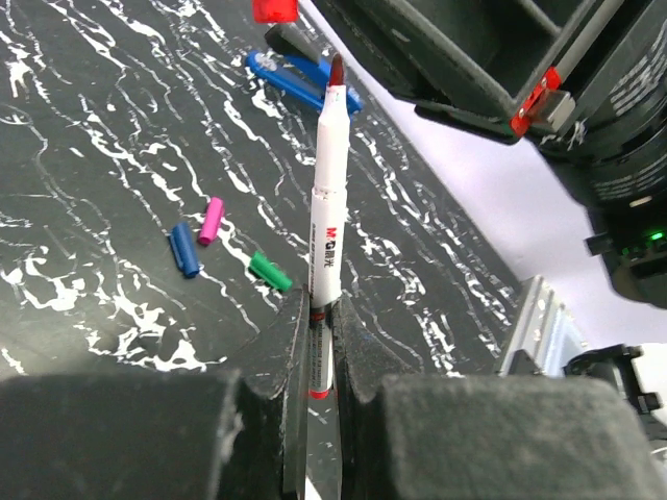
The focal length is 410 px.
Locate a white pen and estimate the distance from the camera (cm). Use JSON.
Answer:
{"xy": [325, 197], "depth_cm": 11.3}

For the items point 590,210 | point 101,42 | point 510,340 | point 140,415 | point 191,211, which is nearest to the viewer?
point 140,415

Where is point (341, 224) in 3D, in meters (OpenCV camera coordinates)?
(0.004, -0.008, 0.120)

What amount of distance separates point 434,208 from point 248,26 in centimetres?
34.7

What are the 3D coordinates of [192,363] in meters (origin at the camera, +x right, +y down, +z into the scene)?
(-0.093, 0.076, 0.282)

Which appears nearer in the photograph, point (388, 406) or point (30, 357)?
point (388, 406)

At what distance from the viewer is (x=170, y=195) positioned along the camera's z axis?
0.335 m

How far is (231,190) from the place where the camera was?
377 millimetres

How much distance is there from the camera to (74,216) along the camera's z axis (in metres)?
0.281

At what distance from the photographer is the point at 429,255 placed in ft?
1.710

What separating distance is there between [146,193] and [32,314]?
0.122 meters

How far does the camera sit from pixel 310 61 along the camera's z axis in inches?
18.59

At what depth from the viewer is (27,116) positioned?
11.55 inches

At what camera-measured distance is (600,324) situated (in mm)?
658

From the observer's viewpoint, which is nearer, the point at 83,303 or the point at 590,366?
the point at 83,303

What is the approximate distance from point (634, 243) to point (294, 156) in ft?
1.088

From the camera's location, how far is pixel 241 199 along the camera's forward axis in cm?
37.8

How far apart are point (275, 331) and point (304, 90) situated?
1.512 feet
